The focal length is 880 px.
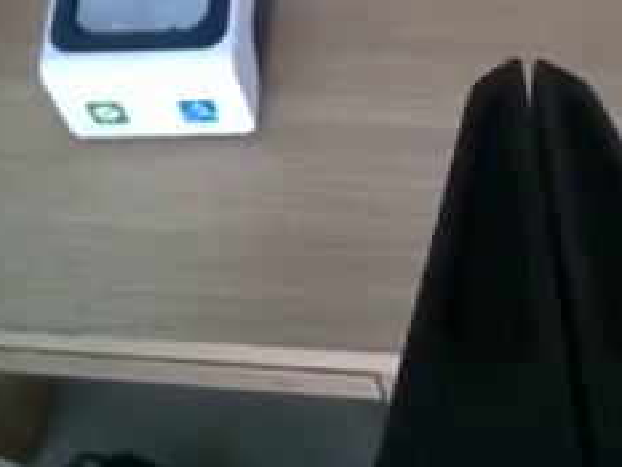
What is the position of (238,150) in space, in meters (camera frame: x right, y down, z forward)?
(-0.035, -0.042, 0.445)

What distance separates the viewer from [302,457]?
107.8cm

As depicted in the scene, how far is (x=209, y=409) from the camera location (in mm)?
1125

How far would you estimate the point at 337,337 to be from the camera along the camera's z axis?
39.9cm

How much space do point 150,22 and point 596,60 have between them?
0.22 m

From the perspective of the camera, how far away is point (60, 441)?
1137 mm

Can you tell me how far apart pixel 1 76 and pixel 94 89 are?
0.08m

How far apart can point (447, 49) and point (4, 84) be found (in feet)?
0.77

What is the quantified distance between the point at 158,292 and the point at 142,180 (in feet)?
0.20

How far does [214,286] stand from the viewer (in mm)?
417

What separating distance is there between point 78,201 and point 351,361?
15.4cm

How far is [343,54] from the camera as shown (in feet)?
1.51

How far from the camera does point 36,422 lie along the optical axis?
3.778 feet

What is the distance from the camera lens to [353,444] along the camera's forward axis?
3.541 ft

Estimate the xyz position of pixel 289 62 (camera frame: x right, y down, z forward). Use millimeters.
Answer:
(-11, -91, 465)

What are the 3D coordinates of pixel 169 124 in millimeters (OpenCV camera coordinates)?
(-69, -55, 448)

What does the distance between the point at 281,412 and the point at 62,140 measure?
0.71 metres

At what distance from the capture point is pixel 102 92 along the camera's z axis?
43.5 centimetres
